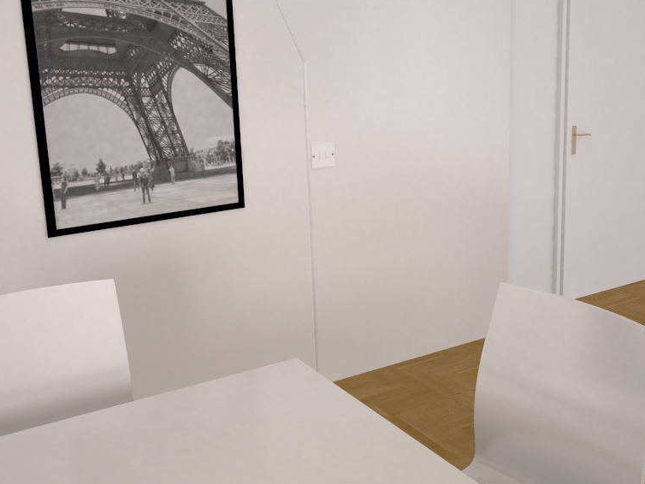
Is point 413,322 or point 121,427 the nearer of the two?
point 121,427

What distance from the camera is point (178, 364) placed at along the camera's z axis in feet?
10.2

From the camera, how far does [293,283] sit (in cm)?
331

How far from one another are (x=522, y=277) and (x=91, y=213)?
2.48 m

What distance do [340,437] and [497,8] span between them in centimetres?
263

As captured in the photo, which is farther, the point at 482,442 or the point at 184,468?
the point at 482,442

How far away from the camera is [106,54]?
2683 millimetres

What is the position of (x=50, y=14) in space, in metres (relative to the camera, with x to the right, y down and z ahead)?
(-0.94, -0.79, 2.56)

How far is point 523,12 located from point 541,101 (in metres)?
0.49

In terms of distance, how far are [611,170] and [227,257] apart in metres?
2.49

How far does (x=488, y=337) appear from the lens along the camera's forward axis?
1897mm

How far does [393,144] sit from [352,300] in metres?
0.73

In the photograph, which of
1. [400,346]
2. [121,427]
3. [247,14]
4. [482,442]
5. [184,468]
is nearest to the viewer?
[184,468]

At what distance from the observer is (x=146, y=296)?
2974 mm

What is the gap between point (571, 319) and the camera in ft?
5.72

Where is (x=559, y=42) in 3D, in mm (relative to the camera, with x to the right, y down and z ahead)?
(1264, -1068, 4046)

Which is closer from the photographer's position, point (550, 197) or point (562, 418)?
point (562, 418)

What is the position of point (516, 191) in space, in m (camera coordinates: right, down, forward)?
(1.04, -0.28, 4.11)

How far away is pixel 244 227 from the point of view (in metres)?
3.13

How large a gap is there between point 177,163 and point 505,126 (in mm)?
1721

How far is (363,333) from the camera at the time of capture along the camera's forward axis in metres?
3.56

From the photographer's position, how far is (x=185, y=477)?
1.47 metres

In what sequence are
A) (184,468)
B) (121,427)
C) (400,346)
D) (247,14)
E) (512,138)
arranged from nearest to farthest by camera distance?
(184,468) < (121,427) < (247,14) < (400,346) < (512,138)
